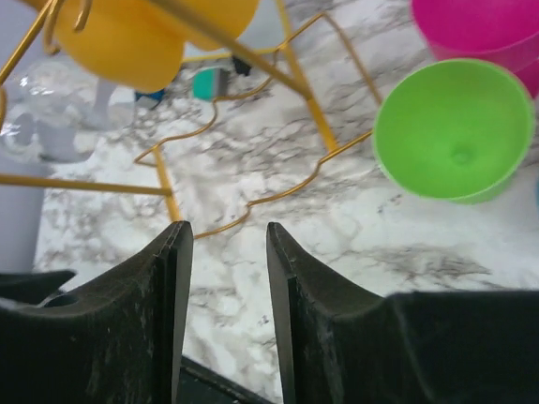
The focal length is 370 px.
How big is the sideways gap from the hand to the pink bowl at <475, 1>, and which way, in centimeters?
right by 17.8 centimetres
How far does the hand need to go straight ahead to be even with the pink bowl at <475, 1>, in centimeters?
19.1 centimetres
